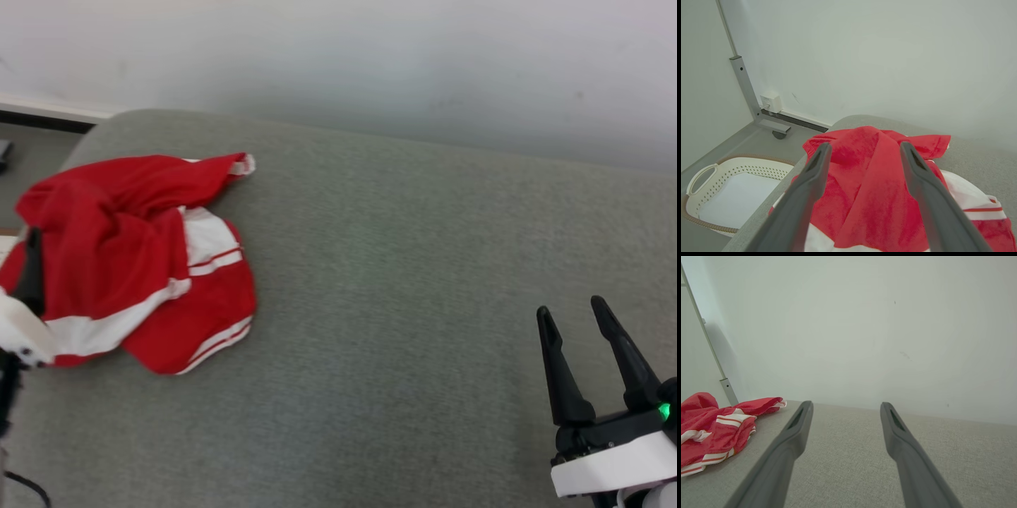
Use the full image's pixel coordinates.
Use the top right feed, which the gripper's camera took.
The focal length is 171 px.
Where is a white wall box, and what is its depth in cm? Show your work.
Position in the image: (771, 101)
Edges: (769, 91), (774, 112)
Size in the image = √((774 - 769)² + (112 - 91)²) = 22 px
Actual size ≈ 11.1 cm
Distance from the camera = focal length · actual size / size in the image = 171 · 11.1 / 22 = 86.3 cm
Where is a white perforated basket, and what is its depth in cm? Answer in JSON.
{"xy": [732, 189], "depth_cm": 56.9}
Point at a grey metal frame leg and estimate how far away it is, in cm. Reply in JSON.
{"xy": [746, 91], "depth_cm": 73.7}
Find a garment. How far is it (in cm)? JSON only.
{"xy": [876, 182], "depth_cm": 16.8}
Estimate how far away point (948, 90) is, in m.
0.565
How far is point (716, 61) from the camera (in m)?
0.604
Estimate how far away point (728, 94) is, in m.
0.683
